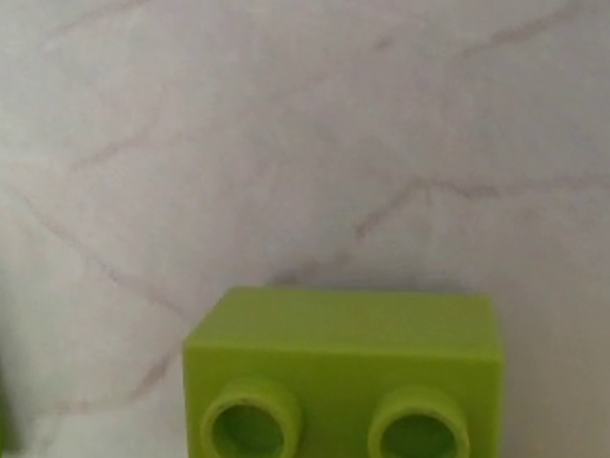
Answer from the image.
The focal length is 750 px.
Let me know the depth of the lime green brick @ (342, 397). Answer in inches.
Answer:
2.9 inches, roughly.
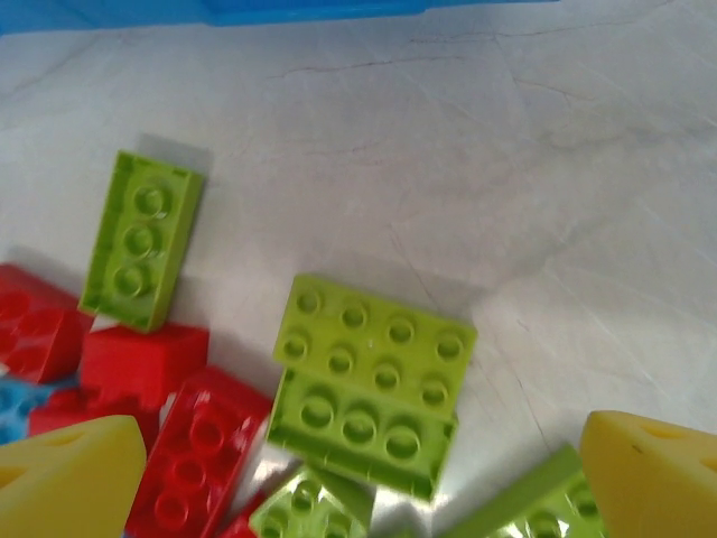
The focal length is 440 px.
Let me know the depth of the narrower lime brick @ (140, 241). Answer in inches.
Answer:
6.7 inches, roughly.
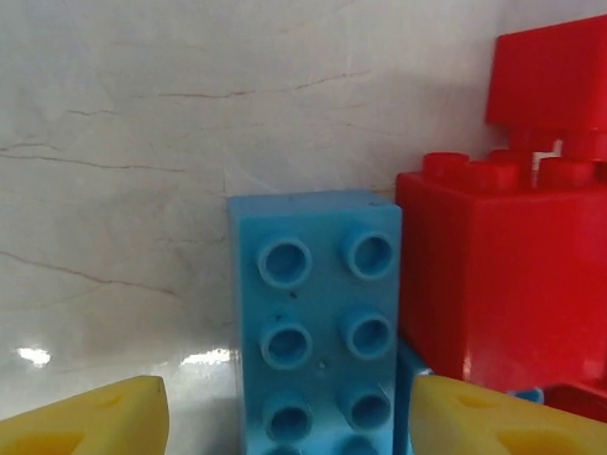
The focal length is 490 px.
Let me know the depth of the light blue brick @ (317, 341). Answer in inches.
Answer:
3.7 inches, roughly.
